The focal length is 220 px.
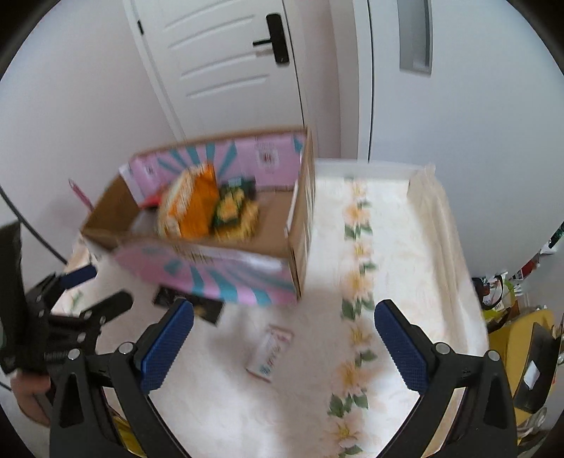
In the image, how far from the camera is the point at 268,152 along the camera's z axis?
261 mm

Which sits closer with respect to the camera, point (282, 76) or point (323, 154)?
point (282, 76)

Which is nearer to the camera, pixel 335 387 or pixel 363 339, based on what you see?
pixel 335 387

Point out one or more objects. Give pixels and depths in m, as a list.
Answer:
- desk [398,247]: 0.235 m
- green-and-yellow packet [234,211]: 0.253 m
- small pink-and-white packet [271,352]: 0.186 m
- white panelled door [226,67]: 0.792 m

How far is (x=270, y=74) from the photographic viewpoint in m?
0.81

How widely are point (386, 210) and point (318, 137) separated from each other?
0.97 metres

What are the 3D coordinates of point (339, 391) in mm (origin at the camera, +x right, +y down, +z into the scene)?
(53, 139, 158)

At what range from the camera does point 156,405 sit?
0.16m

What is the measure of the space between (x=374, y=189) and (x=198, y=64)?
1117mm

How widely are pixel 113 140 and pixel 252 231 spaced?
3.350 ft

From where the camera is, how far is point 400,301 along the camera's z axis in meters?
0.20

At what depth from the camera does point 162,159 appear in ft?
0.97

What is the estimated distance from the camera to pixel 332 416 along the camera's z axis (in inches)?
5.68

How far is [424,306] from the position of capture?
0.19 m

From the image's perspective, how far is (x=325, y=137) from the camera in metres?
1.08

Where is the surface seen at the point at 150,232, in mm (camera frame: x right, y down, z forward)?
(-194, -12, 277)

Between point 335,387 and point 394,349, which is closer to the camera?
point 394,349

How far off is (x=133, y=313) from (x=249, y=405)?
0.660ft
